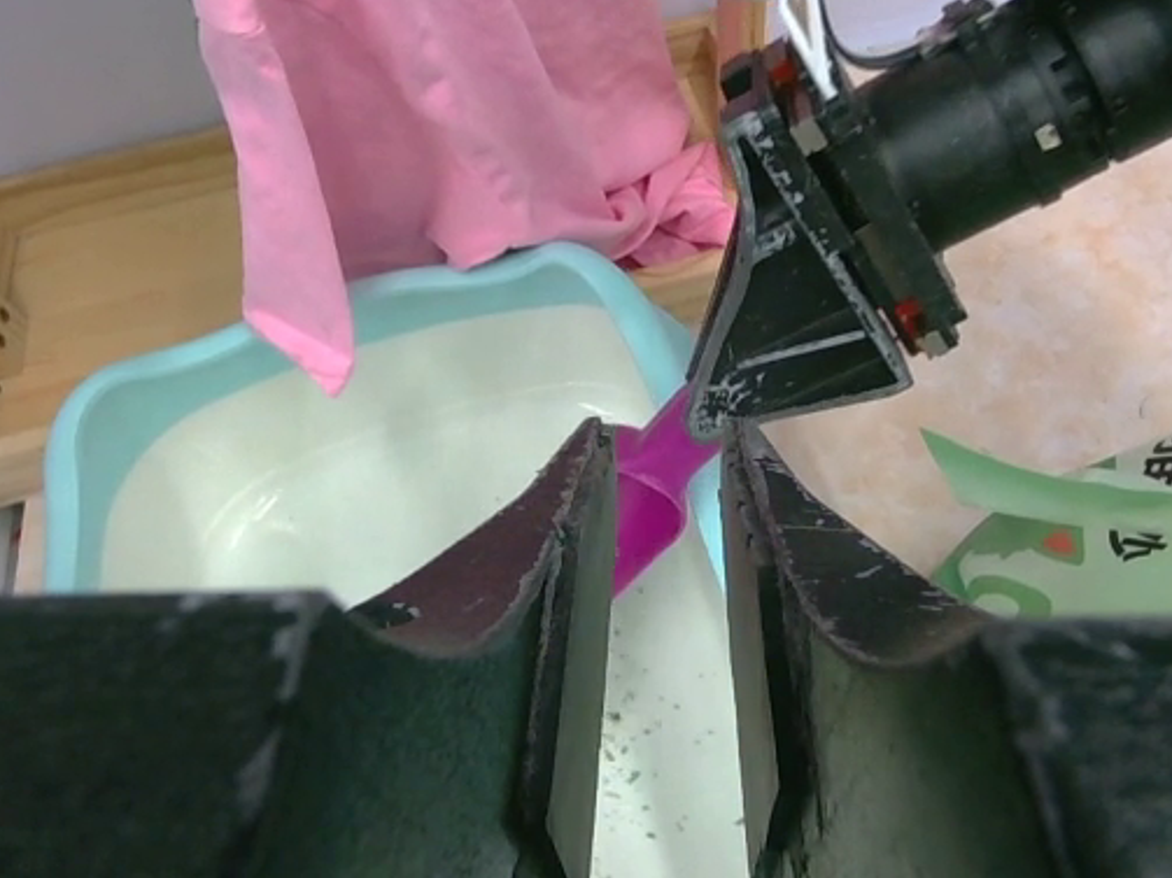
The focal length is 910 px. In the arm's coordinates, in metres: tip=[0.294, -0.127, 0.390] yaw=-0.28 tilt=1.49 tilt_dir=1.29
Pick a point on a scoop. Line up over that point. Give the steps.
Scoop: at (658, 476)
Going straight down, the gripper lands at: (715, 797)
Gap right in the image: about -0.015 m
Gap up in the image: about 0.080 m
Image right, in the arm's axes = (cos(yaw), sin(yaw)) = (cos(-0.28), sin(-0.28)) = (0.961, -0.276)
Image up, in the arm's axes = (-sin(yaw), cos(yaw)) = (0.276, 0.961)
Move = gap right * image right + gap up * image up = -0.015 * (0.961, -0.276) + 0.080 * (0.276, 0.961) = (0.008, 0.081) m
Target = tip + move = (0.294, -0.127) + (0.008, 0.081) = (0.302, -0.046) m
Distance to move = sqrt(0.008^2 + 0.081^2) = 0.081 m
Lined up already (within 0.02 m)? 0.081 >= 0.02, so no
